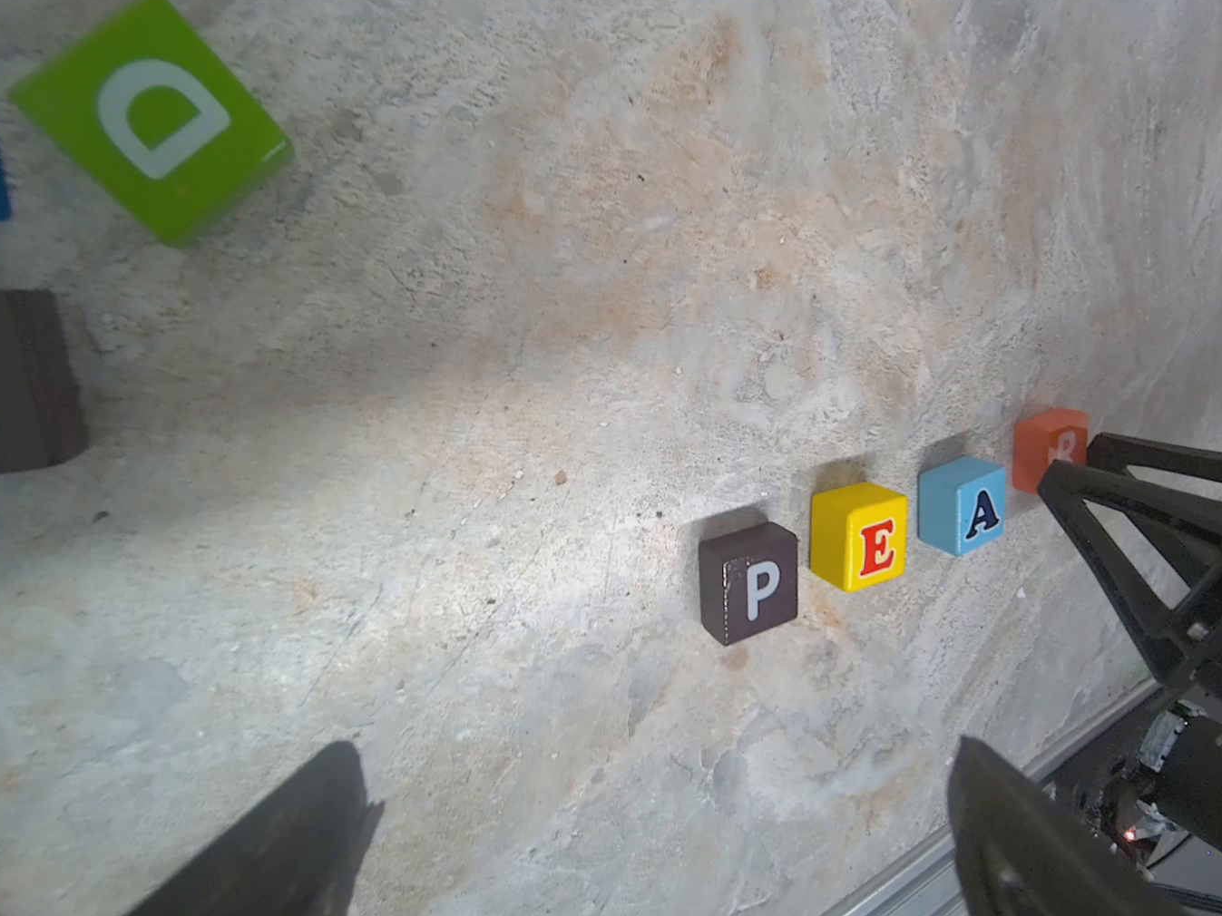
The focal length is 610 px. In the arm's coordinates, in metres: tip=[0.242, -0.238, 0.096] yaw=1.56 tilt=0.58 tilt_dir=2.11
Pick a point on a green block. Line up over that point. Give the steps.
Green block: at (138, 98)
Spot straight below the gripper: (511, 560)
Gap right in the picture ≈ -0.064 m
Gap up in the picture ≈ 0.099 m
Picture right, in the arm's axes = (cos(yaw), sin(yaw)) = (cos(1.56), sin(1.56)) = (0.011, 1.000)
Picture up, in the arm's axes = (-sin(yaw), cos(yaw)) = (-1.000, 0.011)
Move = gap right · picture right + gap up · picture up = -0.064 · (0.011, 1.000) + 0.099 · (-1.000, 0.011) = (-0.100, -0.063) m
New position = tip + move = (0.242, -0.238) + (-0.100, -0.063) = (0.142, -0.301) m
Distance to move = √((-0.100)² + (-0.063)²) = 0.118 m
Lined up before moving (within 0.02 m)? 0.118 ≥ 0.02, so no
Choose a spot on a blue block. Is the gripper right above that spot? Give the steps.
Blue block: at (961, 491)
Spot straight below the gripper: (511, 560)
Gap right in the picture ≈ 0.167 m
Gap up in the picture ≈ -0.003 m
Picture right, in the arm's axes = (cos(yaw), sin(yaw)) = (cos(1.56), sin(1.56)) = (0.011, 1.000)
Picture up, in the arm's axes = (-sin(yaw), cos(yaw)) = (-1.000, 0.011)
Move = gap right · picture right + gap up · picture up = 0.167 · (0.011, 1.000) + (-0.003) · (-1.000, 0.011) = (0.005, 0.167) m
New position = tip + move = (0.242, -0.238) + (0.005, 0.167) = (0.247, -0.071) m
Distance to move = √(0.005² + 0.167²) = 0.167 m
Lined up (within 0.02 m)? 0.167 ≥ 0.02, so no
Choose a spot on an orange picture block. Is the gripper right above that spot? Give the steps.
Orange picture block: at (1051, 438)
Spot straight below the gripper: (511, 560)
Gap right in the picture ≈ 0.229 m
Gap up in the picture ≈ 0.009 m
Picture right, in the arm's axes = (cos(yaw), sin(yaw)) = (cos(1.56), sin(1.56)) = (0.011, 1.000)
Picture up, in the arm's axes = (-sin(yaw), cos(yaw)) = (-1.000, 0.011)
Move = gap right · picture right + gap up · picture up = 0.229 · (0.011, 1.000) + 0.009 · (-1.000, 0.011) = (-0.006, 0.229) m
New position = tip + move = (0.242, -0.238) + (-0.006, 0.229) = (0.236, -0.009) m
Distance to move = √((-0.006)² + 0.229²) = 0.229 m
Lined up (within 0.02 m)? 0.229 ≥ 0.02, so no
